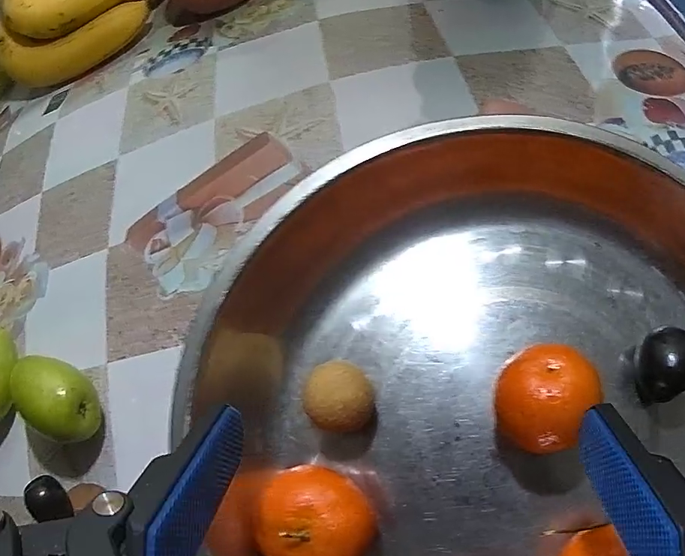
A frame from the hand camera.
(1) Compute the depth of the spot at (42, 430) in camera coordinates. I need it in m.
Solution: approximately 0.164 m
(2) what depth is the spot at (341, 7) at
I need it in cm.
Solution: approximately 25.8 cm
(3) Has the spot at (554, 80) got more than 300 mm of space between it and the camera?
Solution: no
